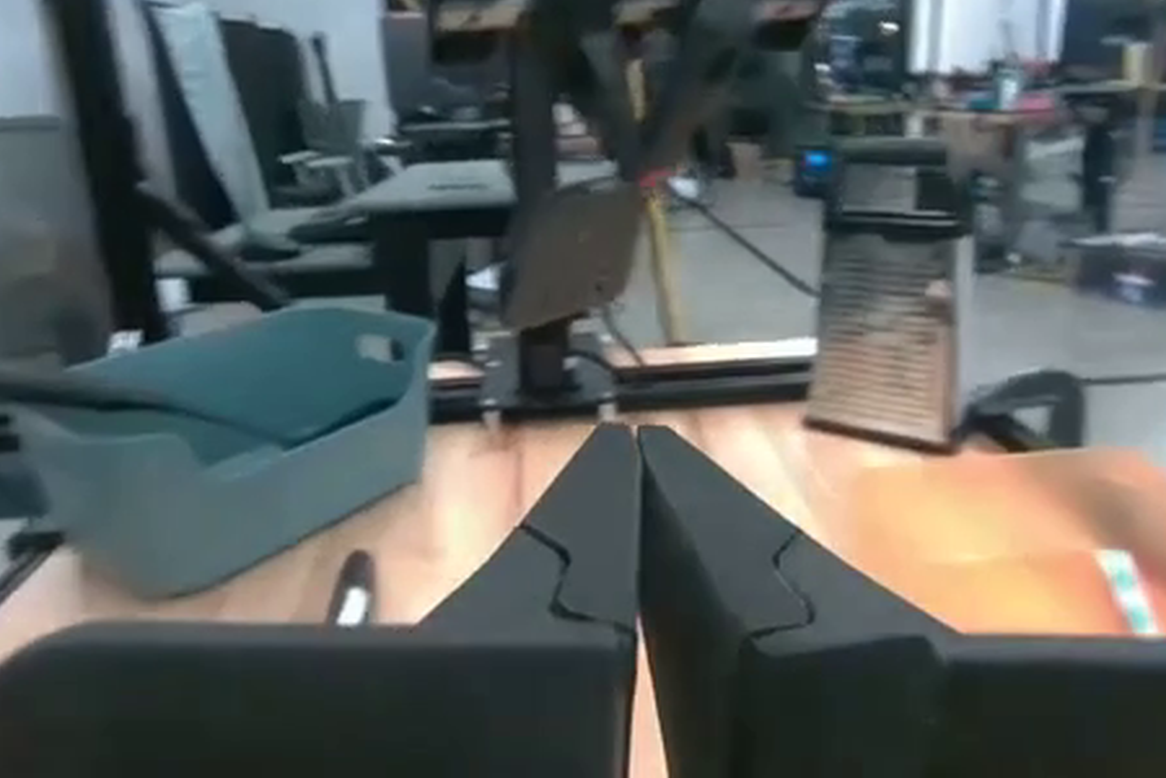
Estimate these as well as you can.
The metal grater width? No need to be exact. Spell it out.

Eleven centimetres

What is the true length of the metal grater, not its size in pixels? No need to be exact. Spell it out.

Twenty-four centimetres

